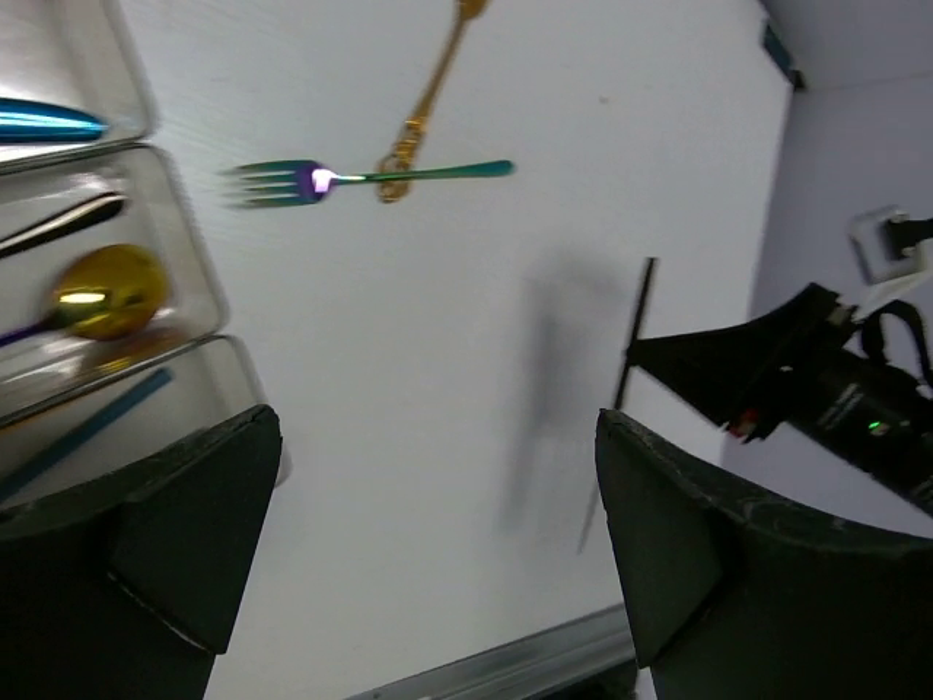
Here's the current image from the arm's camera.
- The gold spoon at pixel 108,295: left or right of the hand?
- Left
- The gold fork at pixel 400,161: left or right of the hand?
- Left
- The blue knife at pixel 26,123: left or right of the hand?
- Left
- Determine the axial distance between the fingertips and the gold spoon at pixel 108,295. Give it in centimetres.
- 9.7 centimetres
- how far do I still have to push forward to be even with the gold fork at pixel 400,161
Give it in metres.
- 0.237 metres
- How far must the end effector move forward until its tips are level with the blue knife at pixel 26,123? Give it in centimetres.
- 13.7 centimetres
